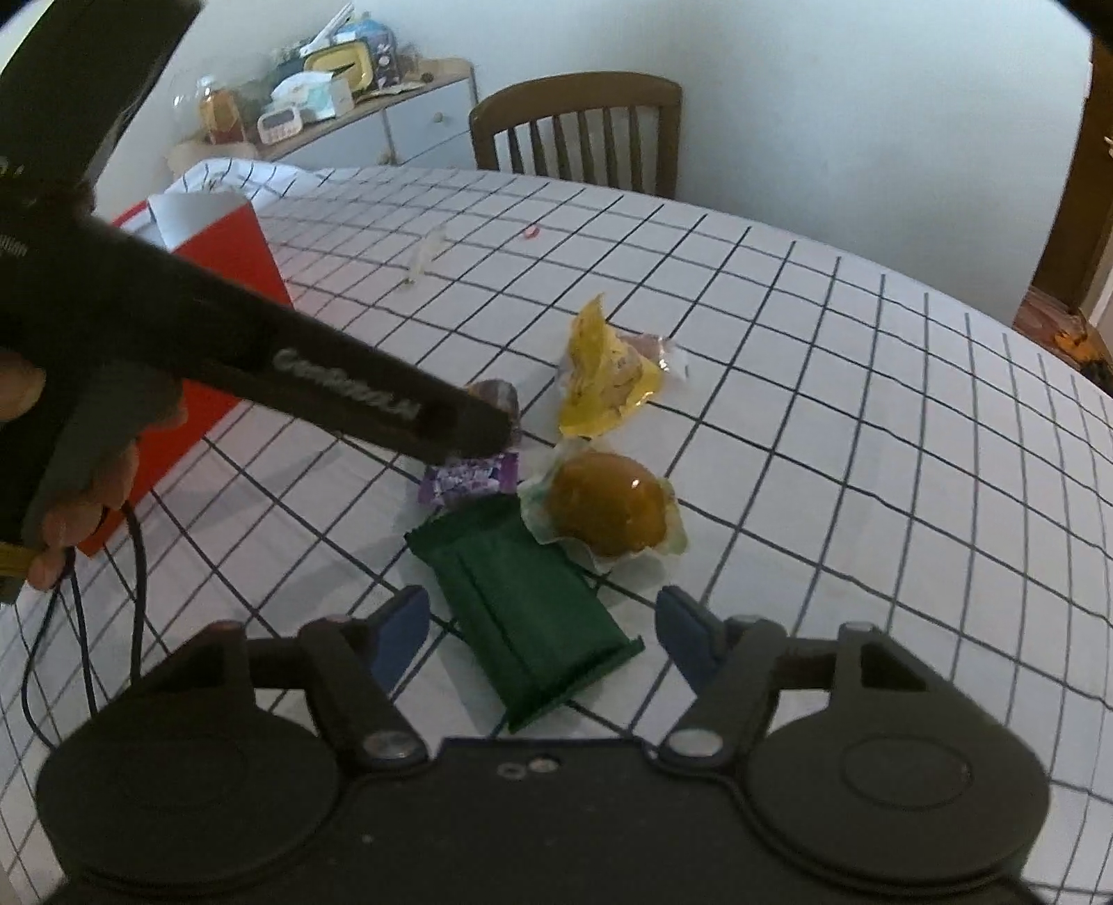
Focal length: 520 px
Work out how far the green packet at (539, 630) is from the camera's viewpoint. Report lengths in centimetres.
17.2

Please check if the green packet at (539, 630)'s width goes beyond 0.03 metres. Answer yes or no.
Yes.

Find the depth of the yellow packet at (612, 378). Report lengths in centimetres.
22.8

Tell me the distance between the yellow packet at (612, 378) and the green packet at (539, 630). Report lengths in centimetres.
11.6

